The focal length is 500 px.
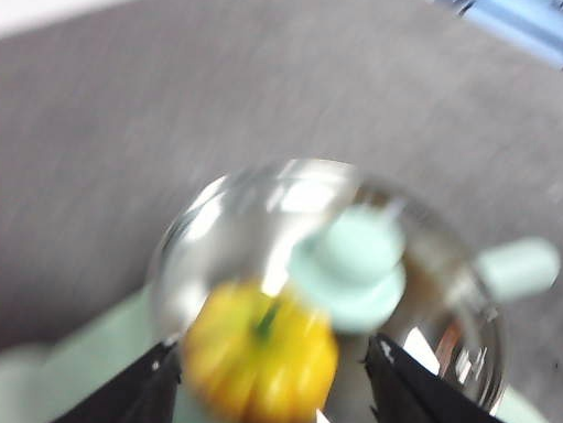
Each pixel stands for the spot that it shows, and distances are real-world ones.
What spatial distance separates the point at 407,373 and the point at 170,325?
0.125 m

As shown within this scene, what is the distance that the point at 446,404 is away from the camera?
0.311ft

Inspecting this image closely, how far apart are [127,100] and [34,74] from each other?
0.093 meters

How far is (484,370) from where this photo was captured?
0.215 meters

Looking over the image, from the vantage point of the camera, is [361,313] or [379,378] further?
[361,313]

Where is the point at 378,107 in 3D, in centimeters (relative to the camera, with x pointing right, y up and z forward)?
(10.9, 11.7, 57.0)

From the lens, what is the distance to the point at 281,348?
188 millimetres

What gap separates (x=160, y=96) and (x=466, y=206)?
0.322 m

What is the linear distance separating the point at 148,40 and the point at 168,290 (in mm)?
429

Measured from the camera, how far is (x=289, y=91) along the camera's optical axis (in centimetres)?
55.6

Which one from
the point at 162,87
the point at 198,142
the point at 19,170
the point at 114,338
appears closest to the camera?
the point at 114,338

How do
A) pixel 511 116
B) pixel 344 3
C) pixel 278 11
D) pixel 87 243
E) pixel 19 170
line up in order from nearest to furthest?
pixel 87 243 < pixel 19 170 < pixel 511 116 < pixel 278 11 < pixel 344 3

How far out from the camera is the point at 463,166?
1.737 ft

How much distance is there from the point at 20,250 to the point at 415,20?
0.601m

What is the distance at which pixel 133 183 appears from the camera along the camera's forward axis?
42.8 cm

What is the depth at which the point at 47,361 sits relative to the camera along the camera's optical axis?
246 millimetres

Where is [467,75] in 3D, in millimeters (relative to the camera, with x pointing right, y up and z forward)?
(236, 173, 650)

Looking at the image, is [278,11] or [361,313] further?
[278,11]

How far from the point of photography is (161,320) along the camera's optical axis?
204mm

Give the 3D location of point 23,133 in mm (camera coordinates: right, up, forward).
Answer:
(-225, 68, 440)

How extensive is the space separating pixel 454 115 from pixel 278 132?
0.220 meters

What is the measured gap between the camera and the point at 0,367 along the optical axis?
0.743 ft

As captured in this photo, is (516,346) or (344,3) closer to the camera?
(516,346)
